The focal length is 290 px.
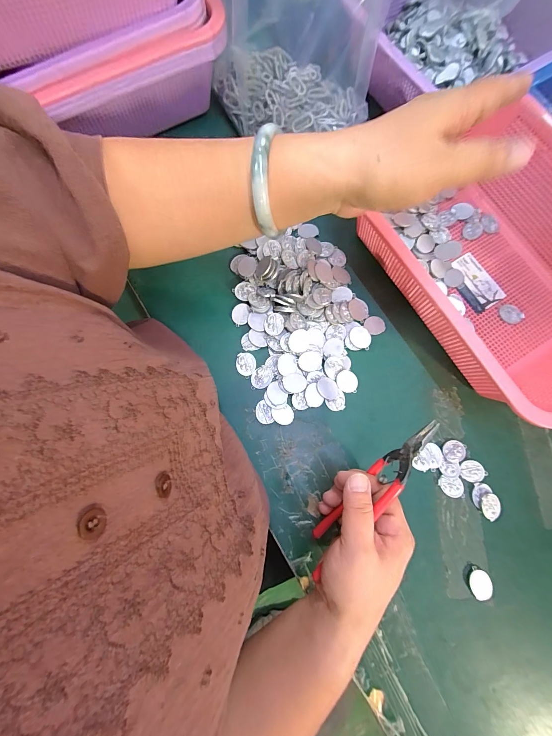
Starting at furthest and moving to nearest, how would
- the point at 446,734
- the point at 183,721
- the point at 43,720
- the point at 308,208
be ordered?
the point at 446,734
the point at 308,208
the point at 183,721
the point at 43,720

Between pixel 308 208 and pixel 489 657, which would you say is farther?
pixel 489 657

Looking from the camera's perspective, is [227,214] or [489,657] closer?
[227,214]

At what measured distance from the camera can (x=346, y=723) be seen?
90.5cm

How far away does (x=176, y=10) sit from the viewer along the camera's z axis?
0.27 meters

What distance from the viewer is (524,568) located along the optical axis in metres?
0.28

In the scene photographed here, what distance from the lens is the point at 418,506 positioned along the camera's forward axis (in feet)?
0.95

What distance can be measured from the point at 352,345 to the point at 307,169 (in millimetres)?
187

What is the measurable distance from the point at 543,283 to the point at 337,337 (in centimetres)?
26.1

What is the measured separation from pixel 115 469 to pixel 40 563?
0.04 metres

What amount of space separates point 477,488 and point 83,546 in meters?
0.34

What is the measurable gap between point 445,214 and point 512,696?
1.606 ft

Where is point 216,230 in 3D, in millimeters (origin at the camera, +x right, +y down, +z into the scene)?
(-44, -102, 210)

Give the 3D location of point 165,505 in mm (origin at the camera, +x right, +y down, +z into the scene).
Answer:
(-62, 77, 160)

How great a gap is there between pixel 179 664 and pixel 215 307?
0.28 meters

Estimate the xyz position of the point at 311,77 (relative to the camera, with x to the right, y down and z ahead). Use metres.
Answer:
(0.047, -0.386, 0.376)

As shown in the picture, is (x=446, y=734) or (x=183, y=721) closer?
(x=183, y=721)

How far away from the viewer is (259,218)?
19.4cm

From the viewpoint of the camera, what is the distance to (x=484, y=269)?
1.129 ft

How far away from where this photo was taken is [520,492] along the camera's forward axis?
29.8 centimetres

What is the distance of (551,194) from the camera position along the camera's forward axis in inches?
12.65

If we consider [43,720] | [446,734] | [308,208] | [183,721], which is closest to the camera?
[43,720]

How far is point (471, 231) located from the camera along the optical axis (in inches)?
13.76
